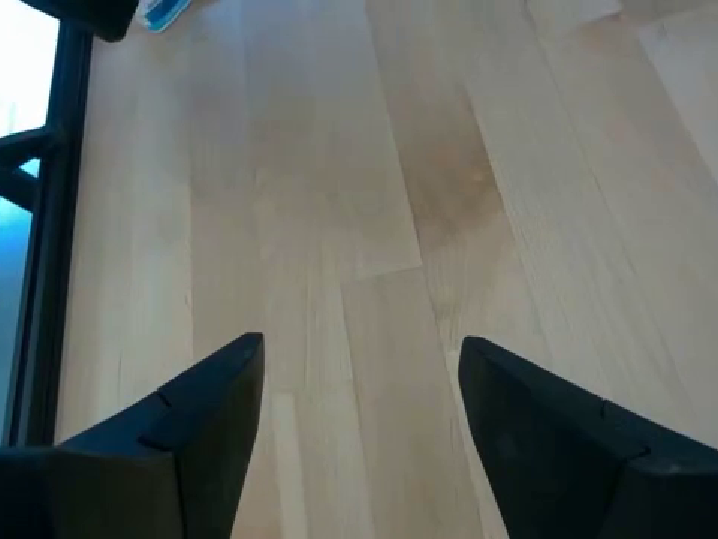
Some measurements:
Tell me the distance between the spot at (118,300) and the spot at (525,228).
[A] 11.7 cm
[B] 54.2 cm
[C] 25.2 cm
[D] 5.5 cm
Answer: [C] 25.2 cm
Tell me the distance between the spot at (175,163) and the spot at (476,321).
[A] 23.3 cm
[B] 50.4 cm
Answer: [A] 23.3 cm
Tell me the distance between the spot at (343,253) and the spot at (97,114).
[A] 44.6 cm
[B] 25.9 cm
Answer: [B] 25.9 cm
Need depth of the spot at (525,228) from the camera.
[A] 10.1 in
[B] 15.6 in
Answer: [A] 10.1 in
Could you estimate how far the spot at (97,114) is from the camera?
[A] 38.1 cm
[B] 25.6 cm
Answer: [A] 38.1 cm
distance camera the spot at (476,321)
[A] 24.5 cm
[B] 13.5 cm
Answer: [A] 24.5 cm
